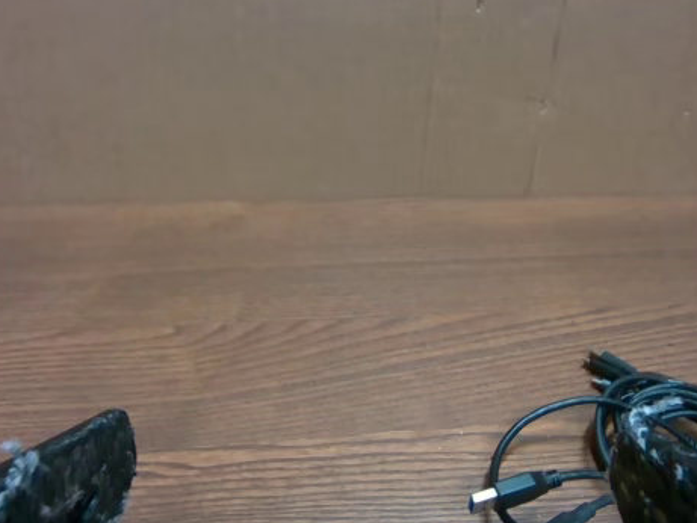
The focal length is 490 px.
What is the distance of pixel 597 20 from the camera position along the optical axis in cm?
54.0

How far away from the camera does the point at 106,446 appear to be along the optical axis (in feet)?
0.290

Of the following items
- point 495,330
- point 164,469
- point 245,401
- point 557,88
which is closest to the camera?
point 164,469

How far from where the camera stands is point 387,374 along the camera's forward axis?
346mm

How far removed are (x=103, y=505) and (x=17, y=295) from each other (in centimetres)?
42.1

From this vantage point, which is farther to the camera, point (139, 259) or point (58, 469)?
point (139, 259)

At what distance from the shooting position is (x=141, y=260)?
1.591 ft

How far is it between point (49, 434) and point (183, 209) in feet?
1.075

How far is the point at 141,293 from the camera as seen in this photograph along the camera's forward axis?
0.435 meters

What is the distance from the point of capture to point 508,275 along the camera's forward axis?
1.502ft

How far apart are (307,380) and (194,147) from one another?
1.132ft

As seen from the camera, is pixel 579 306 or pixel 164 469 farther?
pixel 579 306

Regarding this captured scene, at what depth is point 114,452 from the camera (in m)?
0.091

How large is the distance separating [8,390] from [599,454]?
37.9cm

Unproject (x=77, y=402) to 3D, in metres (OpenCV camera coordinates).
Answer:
(-0.174, 0.092, 0.326)

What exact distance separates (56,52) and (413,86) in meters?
0.372

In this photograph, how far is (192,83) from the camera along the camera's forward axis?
1.770 ft

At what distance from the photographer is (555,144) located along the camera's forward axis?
606 millimetres

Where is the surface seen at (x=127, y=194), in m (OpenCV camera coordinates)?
(-0.257, -0.078, 0.591)

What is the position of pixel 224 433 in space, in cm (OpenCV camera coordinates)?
(-7.5, 10.5, 30.3)

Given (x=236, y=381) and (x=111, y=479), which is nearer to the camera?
(x=111, y=479)

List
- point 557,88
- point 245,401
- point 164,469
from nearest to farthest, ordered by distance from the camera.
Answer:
point 164,469 → point 245,401 → point 557,88

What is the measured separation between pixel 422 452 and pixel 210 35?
1.498 feet
